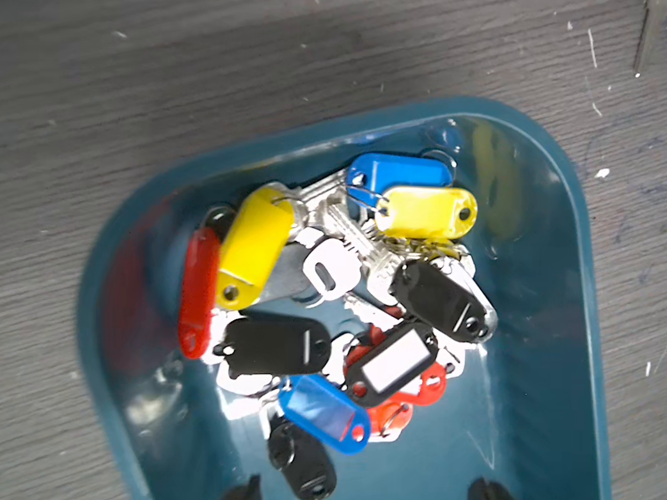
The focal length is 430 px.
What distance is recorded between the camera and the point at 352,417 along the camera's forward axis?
19.3cm

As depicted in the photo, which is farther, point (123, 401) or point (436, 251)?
point (436, 251)

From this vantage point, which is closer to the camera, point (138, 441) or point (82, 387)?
point (138, 441)

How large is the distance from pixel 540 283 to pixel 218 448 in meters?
0.154

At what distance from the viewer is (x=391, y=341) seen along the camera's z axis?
0.195 metres

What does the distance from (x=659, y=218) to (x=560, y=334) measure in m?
0.116

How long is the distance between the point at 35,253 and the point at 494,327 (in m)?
0.201

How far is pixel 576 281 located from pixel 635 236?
10.9 cm

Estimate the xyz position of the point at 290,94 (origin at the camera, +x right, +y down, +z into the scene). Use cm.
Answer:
(-1.7, -6.0, 18.2)

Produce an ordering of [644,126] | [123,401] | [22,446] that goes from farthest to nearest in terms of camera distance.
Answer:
[644,126] → [22,446] → [123,401]

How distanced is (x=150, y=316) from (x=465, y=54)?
16.6cm

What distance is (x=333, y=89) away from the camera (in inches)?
7.28

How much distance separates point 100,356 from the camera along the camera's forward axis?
0.121 meters

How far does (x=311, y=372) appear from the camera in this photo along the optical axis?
186mm

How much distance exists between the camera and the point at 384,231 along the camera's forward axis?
0.186m

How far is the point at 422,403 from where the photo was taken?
20.2 centimetres

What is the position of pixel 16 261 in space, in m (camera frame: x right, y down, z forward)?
(-0.124, 0.005, 0.175)

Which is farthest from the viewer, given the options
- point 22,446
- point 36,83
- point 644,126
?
point 644,126

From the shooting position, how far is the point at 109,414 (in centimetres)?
12.4

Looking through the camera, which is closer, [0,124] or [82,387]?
[0,124]

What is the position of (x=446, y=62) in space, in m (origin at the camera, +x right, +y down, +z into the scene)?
(0.051, -0.077, 0.191)

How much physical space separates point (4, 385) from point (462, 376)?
0.673 feet

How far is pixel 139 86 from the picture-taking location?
17.2 cm
